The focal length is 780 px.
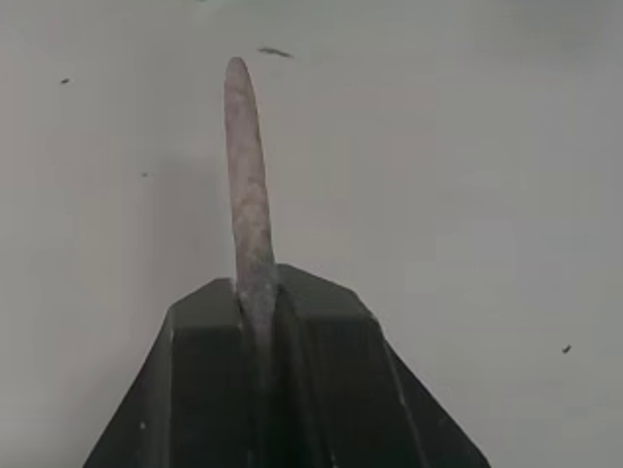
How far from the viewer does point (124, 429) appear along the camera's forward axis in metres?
0.069

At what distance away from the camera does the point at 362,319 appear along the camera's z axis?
7.8 centimetres

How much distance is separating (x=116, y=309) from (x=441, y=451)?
0.058m

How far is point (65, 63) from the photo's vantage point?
0.132 metres

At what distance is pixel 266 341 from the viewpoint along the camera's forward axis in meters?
0.083

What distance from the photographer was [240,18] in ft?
0.481

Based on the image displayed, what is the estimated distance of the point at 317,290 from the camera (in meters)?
0.085

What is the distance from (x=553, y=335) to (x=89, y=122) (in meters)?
0.082

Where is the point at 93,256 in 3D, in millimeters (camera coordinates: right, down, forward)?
(-33, 3, 115)

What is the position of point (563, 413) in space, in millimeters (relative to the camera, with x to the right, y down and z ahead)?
(36, 26, 121)

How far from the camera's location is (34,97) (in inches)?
5.01

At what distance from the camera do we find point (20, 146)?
4.79 inches

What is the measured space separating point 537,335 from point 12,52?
0.099 meters

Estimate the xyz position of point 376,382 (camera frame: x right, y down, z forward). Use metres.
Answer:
(0.006, 0.013, 0.071)

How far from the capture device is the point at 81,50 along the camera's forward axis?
0.135 m

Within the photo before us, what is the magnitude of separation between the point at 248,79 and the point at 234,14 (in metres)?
0.024
